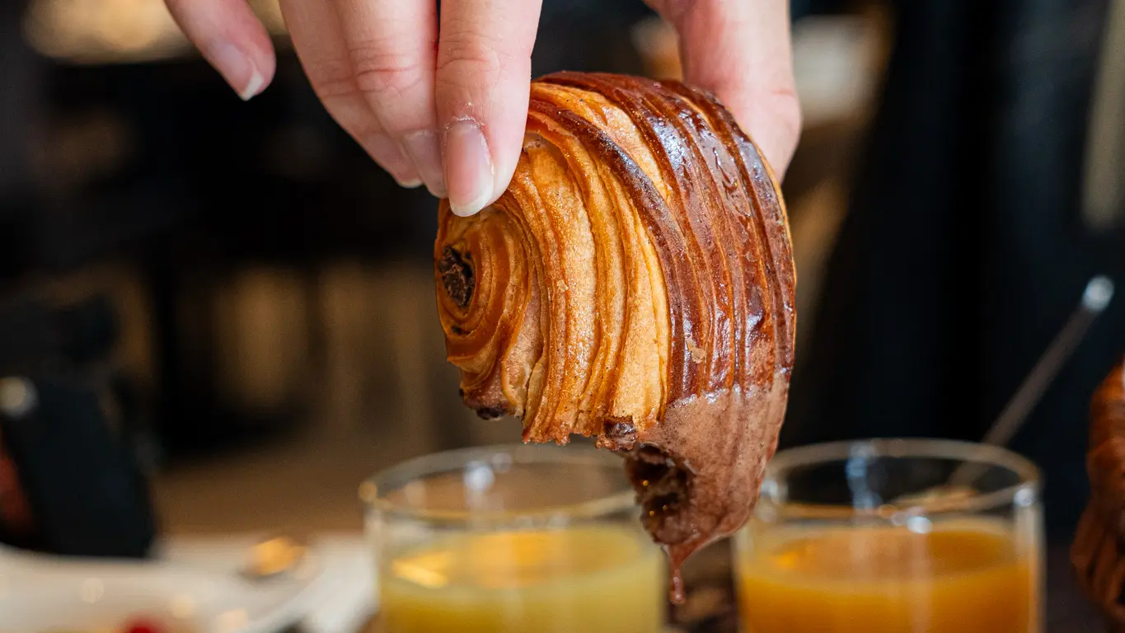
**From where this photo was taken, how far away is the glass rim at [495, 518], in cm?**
41.6 centimetres

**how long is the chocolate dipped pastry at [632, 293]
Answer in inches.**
3.4 inches

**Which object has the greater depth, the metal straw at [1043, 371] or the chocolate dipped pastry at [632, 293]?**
The metal straw

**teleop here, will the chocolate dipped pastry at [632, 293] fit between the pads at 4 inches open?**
Yes

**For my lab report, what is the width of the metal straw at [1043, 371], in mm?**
6 millimetres

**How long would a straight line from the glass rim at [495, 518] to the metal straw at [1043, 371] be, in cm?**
15.0 centimetres

